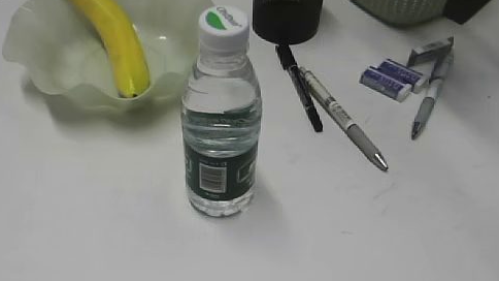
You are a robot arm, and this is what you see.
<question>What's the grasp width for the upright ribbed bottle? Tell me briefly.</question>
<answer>5.6 centimetres, roughly.</answer>
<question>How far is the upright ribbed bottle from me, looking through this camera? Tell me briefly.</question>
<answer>34.7 centimetres.</answer>
